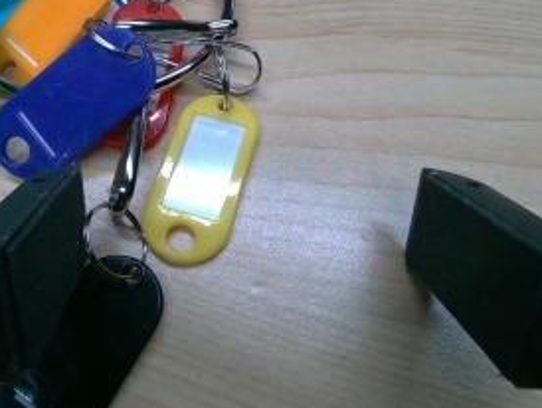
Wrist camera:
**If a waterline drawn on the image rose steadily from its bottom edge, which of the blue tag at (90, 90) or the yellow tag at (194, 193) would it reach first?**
the yellow tag

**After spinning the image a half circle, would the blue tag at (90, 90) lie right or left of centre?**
right

